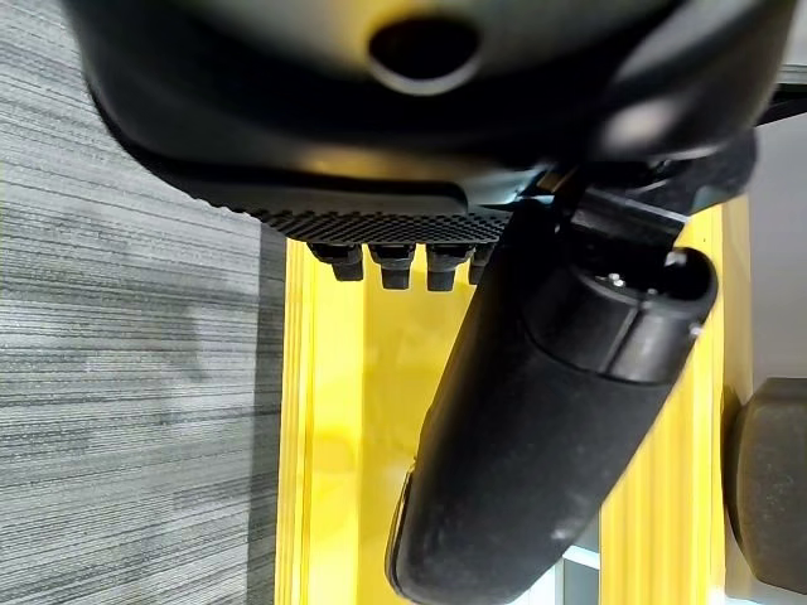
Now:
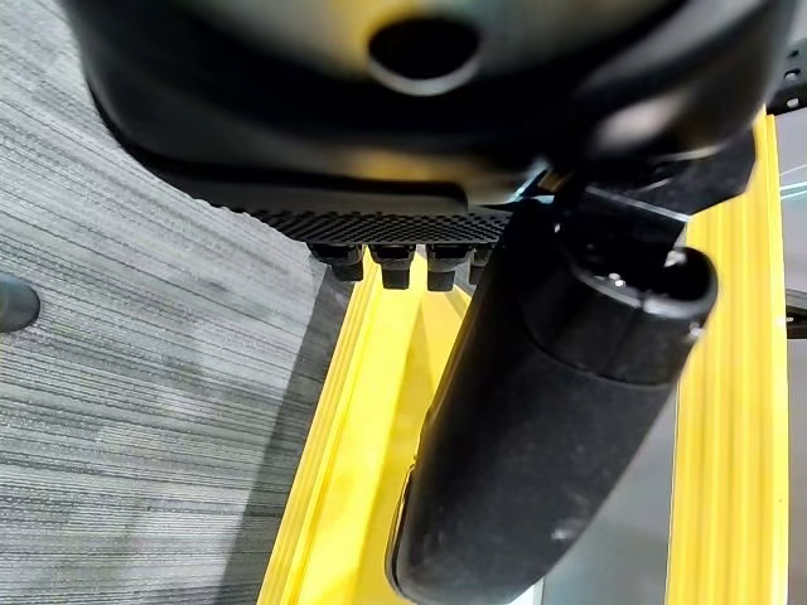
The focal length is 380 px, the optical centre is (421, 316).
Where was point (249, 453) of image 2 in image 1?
[241, 356]
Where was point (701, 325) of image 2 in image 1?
on the gripper
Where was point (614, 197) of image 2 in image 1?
on the gripper
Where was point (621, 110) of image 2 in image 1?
on the gripper
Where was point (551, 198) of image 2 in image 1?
on the gripper
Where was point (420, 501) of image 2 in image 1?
on the gripper
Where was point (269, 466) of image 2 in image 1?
[265, 366]
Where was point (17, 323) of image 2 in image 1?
out of view
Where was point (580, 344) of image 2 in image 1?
on the gripper
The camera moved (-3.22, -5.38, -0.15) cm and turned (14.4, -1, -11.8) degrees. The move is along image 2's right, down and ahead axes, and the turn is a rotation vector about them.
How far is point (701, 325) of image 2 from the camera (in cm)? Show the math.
In image 1: it moves with the camera, so can't triangulate
Estimated depth ≈ 5.5 cm
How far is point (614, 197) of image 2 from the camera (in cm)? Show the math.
In image 1: it moves with the camera, so can't triangulate
Estimated depth ≈ 5.6 cm
